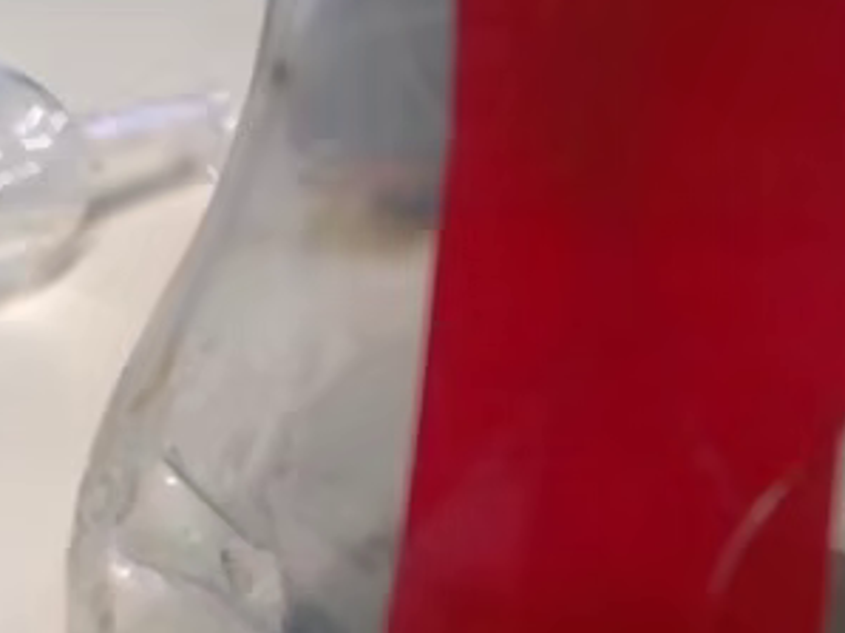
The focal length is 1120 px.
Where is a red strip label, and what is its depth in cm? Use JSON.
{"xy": [636, 461], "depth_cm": 6.0}
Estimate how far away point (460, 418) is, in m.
0.062
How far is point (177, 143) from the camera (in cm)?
46.5
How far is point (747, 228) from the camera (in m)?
0.061
